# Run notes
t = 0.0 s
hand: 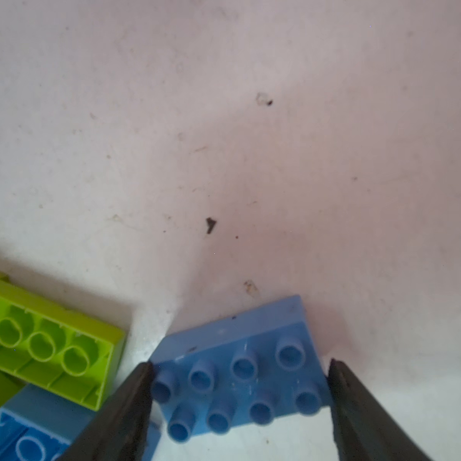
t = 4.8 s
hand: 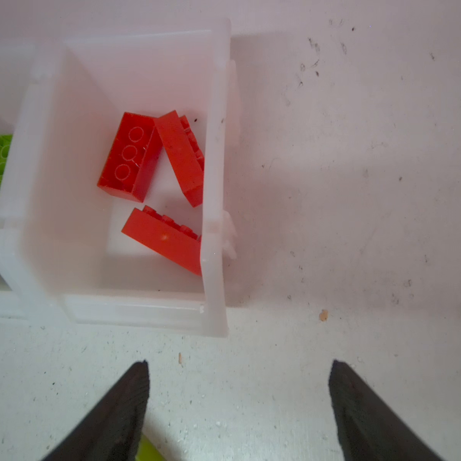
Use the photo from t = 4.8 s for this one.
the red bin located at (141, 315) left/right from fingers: 58 millimetres to the left
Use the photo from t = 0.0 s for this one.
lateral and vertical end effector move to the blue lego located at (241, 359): 3 millimetres to the right; 12 millimetres up
